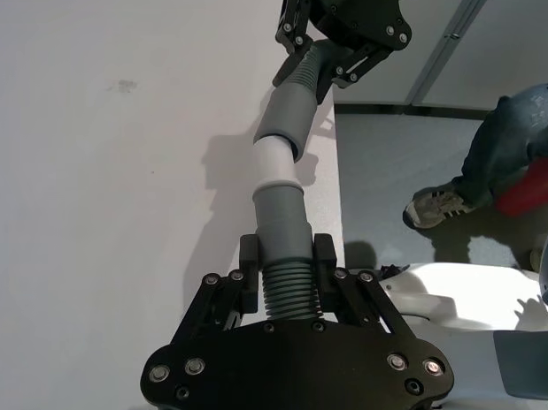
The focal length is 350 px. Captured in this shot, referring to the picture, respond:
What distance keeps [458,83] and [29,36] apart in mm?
1736

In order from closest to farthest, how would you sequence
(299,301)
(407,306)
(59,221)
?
(299,301) < (59,221) < (407,306)

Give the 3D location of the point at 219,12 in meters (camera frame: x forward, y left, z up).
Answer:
(0.419, 0.065, 0.232)

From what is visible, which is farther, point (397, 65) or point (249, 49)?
point (397, 65)

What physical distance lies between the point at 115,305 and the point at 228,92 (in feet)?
0.760

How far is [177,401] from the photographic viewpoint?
95 mm

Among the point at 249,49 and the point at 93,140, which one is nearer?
the point at 93,140

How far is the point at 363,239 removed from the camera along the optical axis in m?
1.379

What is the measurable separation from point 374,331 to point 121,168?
0.261 m

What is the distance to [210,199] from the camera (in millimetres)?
302

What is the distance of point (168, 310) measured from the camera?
0.810 feet

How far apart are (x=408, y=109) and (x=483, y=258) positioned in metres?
0.892

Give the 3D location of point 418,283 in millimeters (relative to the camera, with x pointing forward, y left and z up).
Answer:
(889, -370, -201)

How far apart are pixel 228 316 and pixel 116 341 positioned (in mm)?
135

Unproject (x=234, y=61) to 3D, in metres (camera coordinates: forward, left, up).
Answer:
(0.383, 0.044, 0.158)

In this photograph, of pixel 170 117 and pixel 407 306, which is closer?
pixel 170 117

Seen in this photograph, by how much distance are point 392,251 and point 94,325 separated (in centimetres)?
128.9

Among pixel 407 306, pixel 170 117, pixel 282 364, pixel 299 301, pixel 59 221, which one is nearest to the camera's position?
pixel 282 364

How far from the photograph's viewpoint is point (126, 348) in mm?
228

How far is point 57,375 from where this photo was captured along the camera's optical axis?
21.1 centimetres

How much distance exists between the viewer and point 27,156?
0.289m

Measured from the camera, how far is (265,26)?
1.371 ft

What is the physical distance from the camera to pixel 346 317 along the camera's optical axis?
140 millimetres
